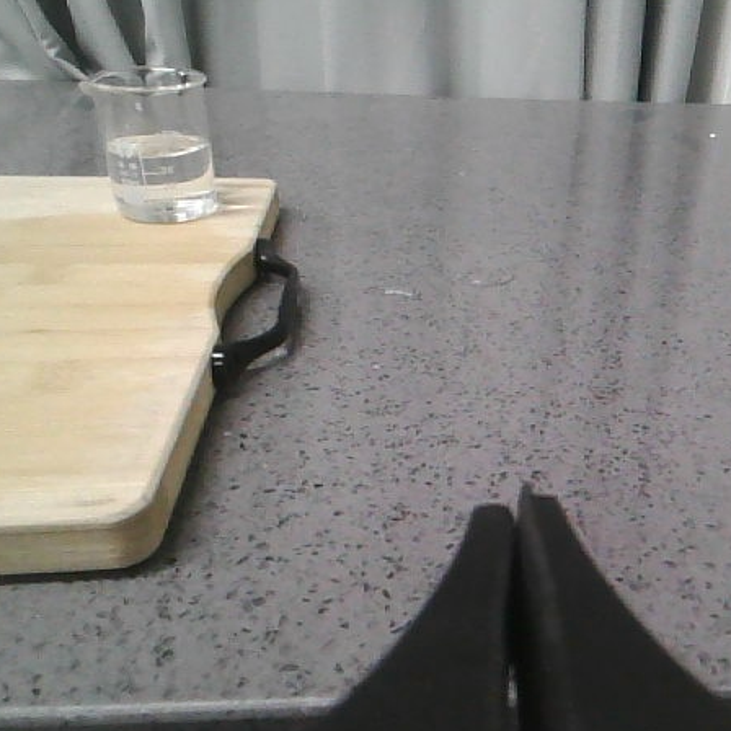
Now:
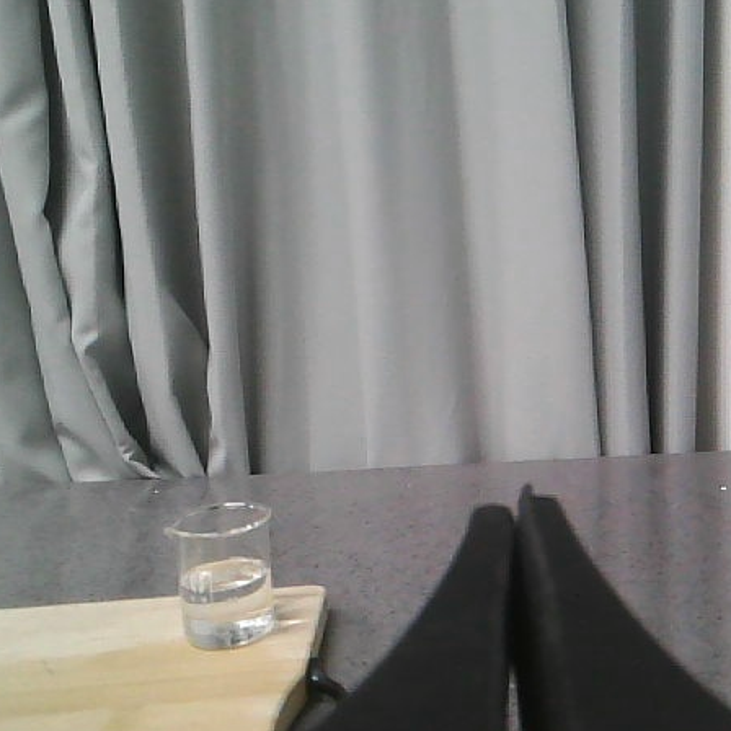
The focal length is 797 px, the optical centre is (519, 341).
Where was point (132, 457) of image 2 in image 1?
[58, 54]
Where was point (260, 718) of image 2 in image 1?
[200, 282]
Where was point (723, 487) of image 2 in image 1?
[711, 135]
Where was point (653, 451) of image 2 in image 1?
[639, 100]
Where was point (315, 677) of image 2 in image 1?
[265, 257]
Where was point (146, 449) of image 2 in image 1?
[72, 47]
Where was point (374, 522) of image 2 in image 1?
[332, 139]
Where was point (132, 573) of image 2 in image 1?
[63, 162]
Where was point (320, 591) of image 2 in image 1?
[270, 184]
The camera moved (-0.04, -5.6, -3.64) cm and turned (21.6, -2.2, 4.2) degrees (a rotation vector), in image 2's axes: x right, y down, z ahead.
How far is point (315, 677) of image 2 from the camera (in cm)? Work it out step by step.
Match in image 1: (265, 257)
Lens distortion: small
Corrected for the turn = (265, 257) rotated by (-21.6, 2.2, -4.2) degrees = (296, 581)
Disparity in y = 581 - 677 = -96 px
Pixels from centre = 581 - 341 = 240 px
Depth = (focal length × move down - pixels from centre × move ahead) / disparity = (797 × (-5.6) - 240 × (-3.64)) / (-96) = (-4463.2 - (-873.6)) / (-96) = -3589.6 / (-96) = 37.4 cm
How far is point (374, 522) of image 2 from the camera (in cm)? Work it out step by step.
Match in image 1: (332, 139)
Lens distortion: small
Corrected for the turn = (332, 139) rotated by (-21.6, 2.2, -4.2) degrees = (365, 457)
Disparity in y = 457 - 522 = -65 px
Pixels from centre = 457 - 341 = 116 px
Depth = (focal length × move down - pixels from centre × move ahead) / disparity = (797 × (-5.6) - 116 × (-3.64)) / (-65) = (-4463.2 - (-422.24)) / (-65) = -4040.96 / (-65) = 62.2 cm
